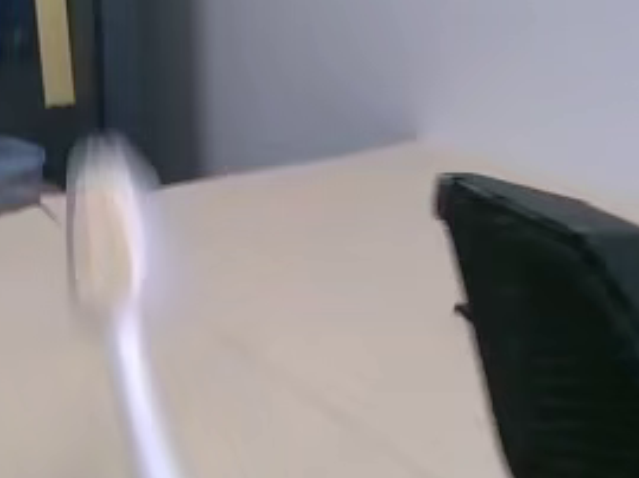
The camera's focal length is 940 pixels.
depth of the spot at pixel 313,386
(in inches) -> Depth: 19.5 in.
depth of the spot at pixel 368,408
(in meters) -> I'd say 0.478 m.
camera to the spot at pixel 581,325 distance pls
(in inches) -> The depth is 3.0 in.
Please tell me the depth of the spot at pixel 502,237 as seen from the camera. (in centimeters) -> About 8.9 cm from the camera.
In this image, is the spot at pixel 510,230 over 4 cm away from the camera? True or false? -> true
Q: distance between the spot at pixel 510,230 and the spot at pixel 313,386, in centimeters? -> Close to 41.6 cm.
